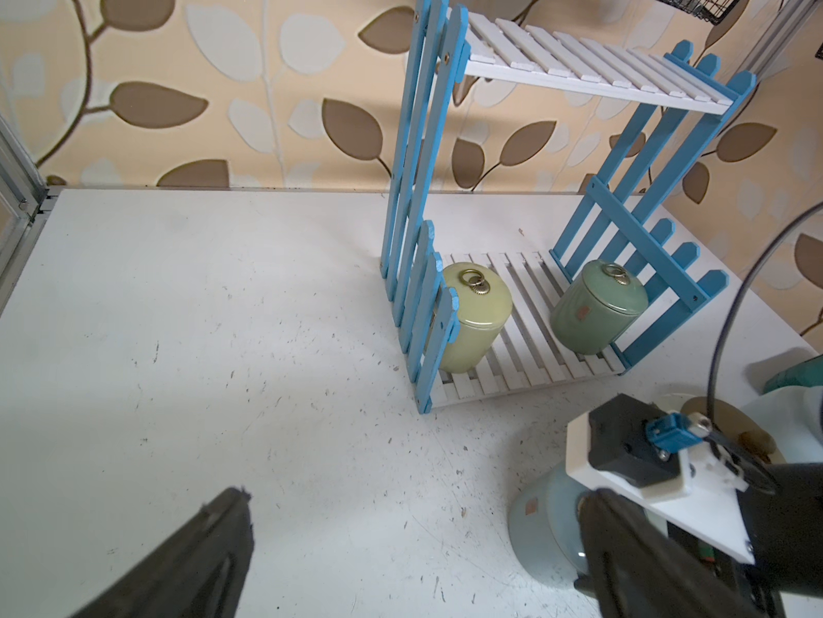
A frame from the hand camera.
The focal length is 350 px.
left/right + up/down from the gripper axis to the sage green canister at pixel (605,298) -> Right 20.6 cm, down 7.6 cm.
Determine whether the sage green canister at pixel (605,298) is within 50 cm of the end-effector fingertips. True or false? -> True.
